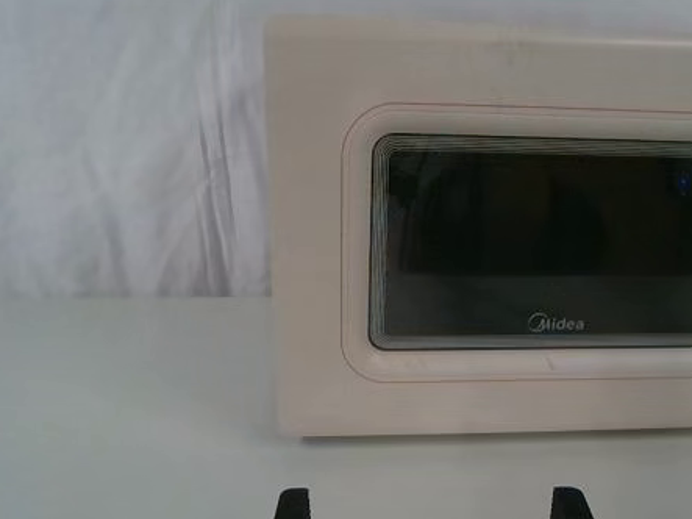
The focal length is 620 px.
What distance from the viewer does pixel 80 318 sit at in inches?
23.24

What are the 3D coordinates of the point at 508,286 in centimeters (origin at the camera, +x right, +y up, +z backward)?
(9.4, -1.6, -35.4)

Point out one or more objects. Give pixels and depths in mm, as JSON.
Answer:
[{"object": "door", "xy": [563, 241], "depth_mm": 345}]

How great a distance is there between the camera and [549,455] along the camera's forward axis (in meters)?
0.380

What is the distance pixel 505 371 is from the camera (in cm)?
36.6

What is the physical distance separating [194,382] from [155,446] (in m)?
0.077

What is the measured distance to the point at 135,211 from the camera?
0.682 m

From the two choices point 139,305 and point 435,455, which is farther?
point 139,305

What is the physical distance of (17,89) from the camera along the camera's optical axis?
641mm

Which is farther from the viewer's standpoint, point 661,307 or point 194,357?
point 194,357

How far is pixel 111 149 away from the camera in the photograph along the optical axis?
661 mm

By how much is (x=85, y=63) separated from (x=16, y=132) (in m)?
0.101

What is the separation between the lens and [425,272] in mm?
348

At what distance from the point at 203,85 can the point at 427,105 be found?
0.392 m

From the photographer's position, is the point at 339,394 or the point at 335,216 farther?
the point at 339,394

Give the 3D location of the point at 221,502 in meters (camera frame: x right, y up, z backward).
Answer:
(-0.072, -0.141, -0.356)

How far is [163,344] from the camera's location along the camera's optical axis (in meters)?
0.538

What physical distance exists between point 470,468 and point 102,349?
12.84 inches
